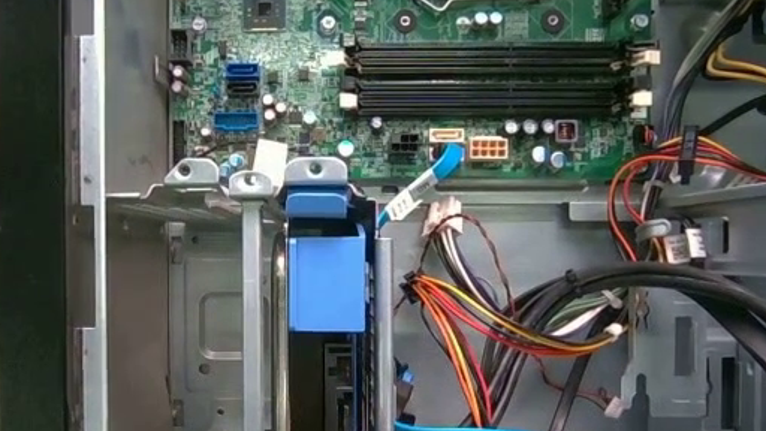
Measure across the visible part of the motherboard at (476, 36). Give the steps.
Physical size ≈ 24.6 cm
Endpoints: (171, 36), (651, 36)
Apparent size = 651 − 171 = 480 px
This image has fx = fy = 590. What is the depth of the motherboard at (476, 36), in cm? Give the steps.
Depth = focal length × physical size ÷ apparent size = 590 × 24.6 ÷ 480 = 30.2 cm
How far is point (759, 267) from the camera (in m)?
0.23
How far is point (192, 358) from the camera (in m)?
0.32
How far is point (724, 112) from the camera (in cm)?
31.0
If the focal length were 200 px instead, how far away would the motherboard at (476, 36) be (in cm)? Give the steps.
Depth = focal length × physical size ÷ apparent size = 200 × 24.6 ÷ 480 = 10.2 cm
